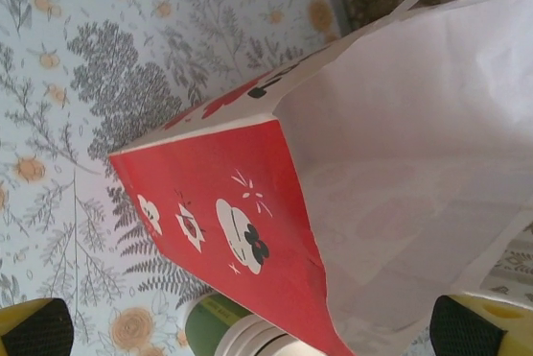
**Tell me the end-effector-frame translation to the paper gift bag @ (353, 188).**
You'd move 9.2 cm right, 8.0 cm down and 22.0 cm forward.

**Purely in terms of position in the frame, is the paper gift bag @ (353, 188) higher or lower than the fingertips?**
The paper gift bag @ (353, 188) is higher in the frame.

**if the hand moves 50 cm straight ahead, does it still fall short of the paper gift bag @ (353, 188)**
Nope

